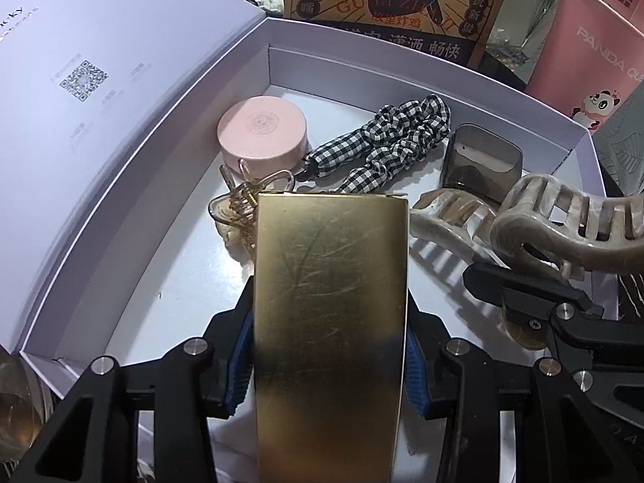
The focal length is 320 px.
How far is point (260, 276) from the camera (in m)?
0.088
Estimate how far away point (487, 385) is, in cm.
6.1
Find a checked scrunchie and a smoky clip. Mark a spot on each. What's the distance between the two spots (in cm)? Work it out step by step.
Checked scrunchie: pixel (383, 149), depth ≈ 16.8 cm
Smoky clip: pixel (481, 162), depth ≈ 15.4 cm
Offset in the image plane ≈ 5.2 cm
Depth offset = 16.8 − 15.4 = 1.4 cm
Straight-line distance = √(offset in the image plane² + depth offset²) = √(5.2² + 1.4²) = 5.4 cm
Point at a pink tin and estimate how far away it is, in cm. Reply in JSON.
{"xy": [263, 131], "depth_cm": 17.0}
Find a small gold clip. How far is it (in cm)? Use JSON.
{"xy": [241, 209], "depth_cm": 14.3}
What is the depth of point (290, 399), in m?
0.081
